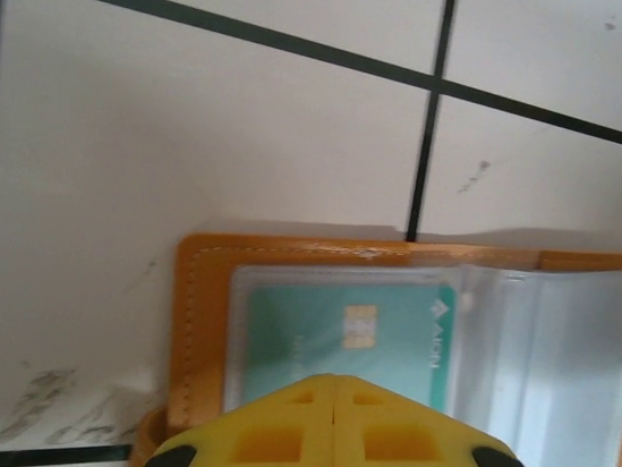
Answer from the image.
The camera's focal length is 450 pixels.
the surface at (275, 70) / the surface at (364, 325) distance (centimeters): 6.6
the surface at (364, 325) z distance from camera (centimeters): 11.3
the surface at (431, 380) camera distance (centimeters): 12.0
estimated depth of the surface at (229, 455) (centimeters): 6.5
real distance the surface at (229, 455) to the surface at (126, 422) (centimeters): 5.1
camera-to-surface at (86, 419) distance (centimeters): 10.1
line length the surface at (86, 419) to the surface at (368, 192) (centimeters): 8.5
